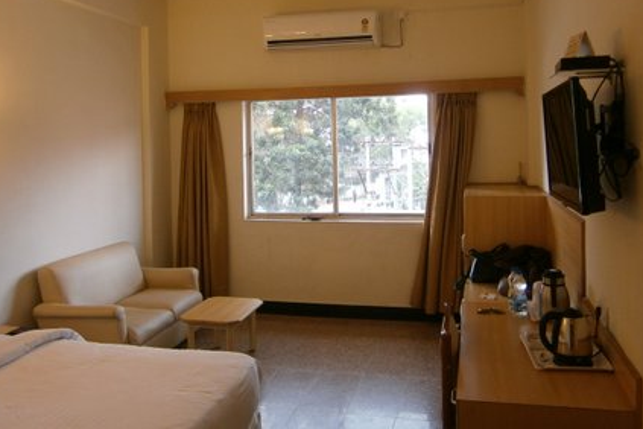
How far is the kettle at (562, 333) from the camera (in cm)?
196.5
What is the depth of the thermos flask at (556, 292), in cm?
236.2
